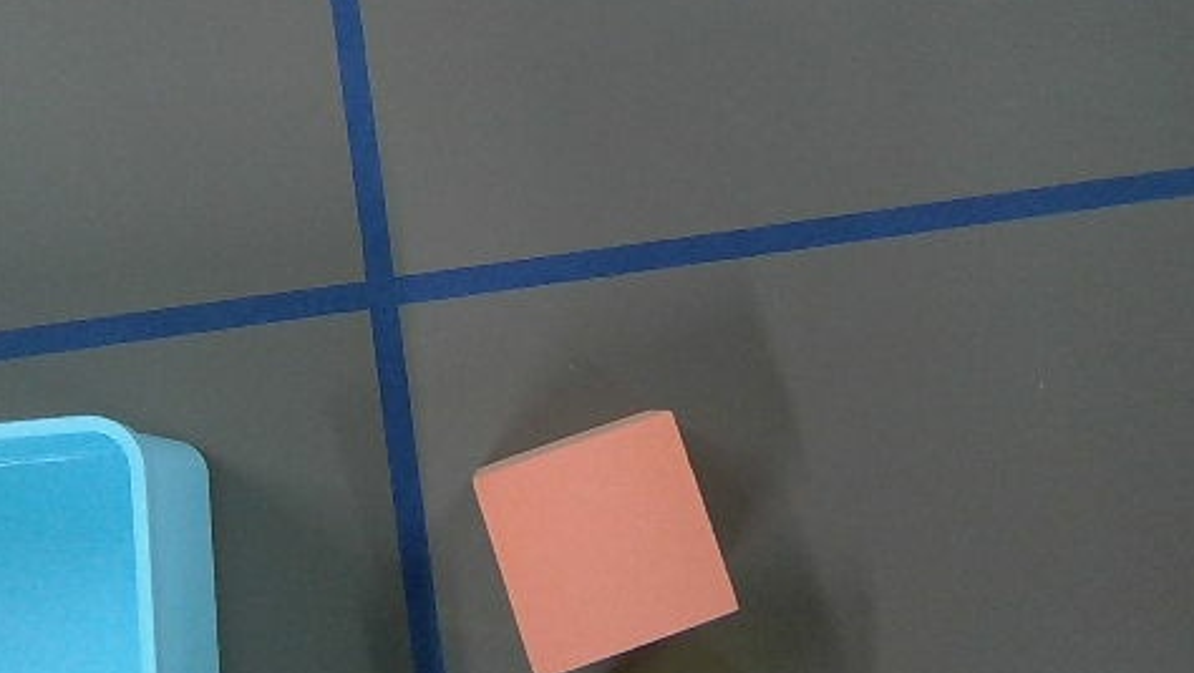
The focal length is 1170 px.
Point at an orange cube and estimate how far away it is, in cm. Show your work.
Location: (600, 535)
Edge pixels: (569, 440), (637, 643)
Apparent size = sqrt((637 - 569)**2 + (643 - 440)**2) = 214 px
Actual size ~ 6.1 cm
Distance = focal length * actual size / apparent size = 1170 * 6.1 / 214 = 33.4 cm
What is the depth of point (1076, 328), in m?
0.410
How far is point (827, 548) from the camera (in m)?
0.401
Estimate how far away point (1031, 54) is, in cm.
42.1
